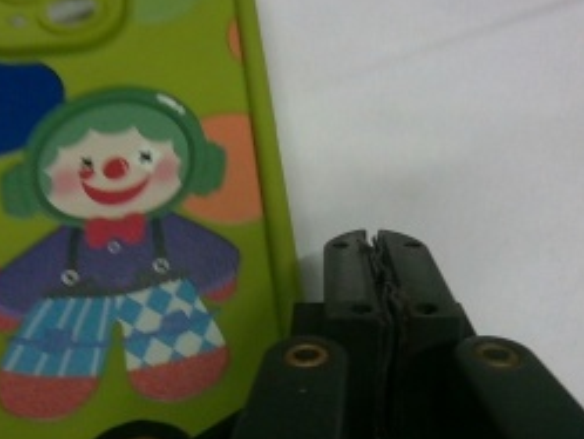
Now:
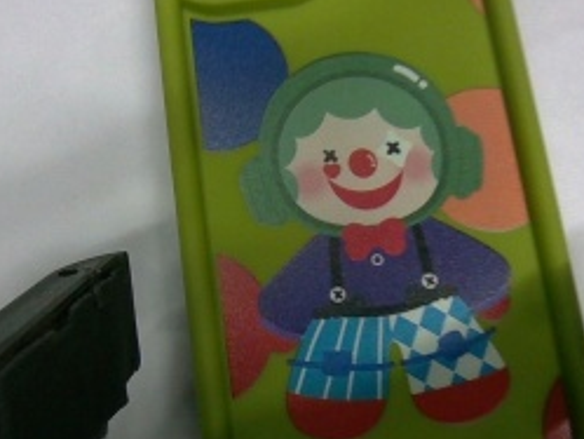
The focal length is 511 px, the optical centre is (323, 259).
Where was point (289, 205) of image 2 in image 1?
[40, 201]
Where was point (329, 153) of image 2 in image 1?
[86, 160]
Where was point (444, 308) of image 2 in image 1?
[171, 290]
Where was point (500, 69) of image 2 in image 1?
[250, 99]
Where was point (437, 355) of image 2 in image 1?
[158, 333]
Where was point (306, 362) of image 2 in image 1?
[24, 340]
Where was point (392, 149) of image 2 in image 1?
[144, 157]
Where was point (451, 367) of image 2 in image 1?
[171, 344]
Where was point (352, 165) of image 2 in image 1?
[106, 169]
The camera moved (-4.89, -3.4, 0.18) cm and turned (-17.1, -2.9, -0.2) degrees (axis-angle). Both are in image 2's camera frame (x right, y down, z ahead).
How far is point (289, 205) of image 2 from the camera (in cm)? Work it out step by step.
Same point in image 1: (40, 201)
Lens distortion: small
With the camera's turn undone = (40, 201) rotated by (17.1, 2.9, 0.2) degrees = (52, 39)
Disparity in x = 52 - 289 = -237 px
Pixels from centre = 52 - 323 = -271 px
Depth = (focal length * move right - pixels from centre * move ahead) / disparity = (511 * (-4.89) - (-271) * 0.18) / (-237) = (-2498.79 - (-48.78)) / (-237) = -2450.01 / (-237) = 10.3 cm
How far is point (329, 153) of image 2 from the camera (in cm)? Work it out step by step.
Same point in image 1: (86, 160)
Lens distortion: small
With the camera's turn undone = (86, 160) rotated by (17.1, 2.9, 0.2) degrees = (93, -10)
Disparity in x = 93 - 329 = -236 px
Pixels from centre = 93 - 323 = -230 px
Depth = (focal length * move right - pixels from centre * move ahead) / disparity = (511 * (-4.89) - (-230) * 0.18) / (-236) = (-2498.79 - (-41.4)) / (-236) = -2457.39 / (-236) = 10.4 cm
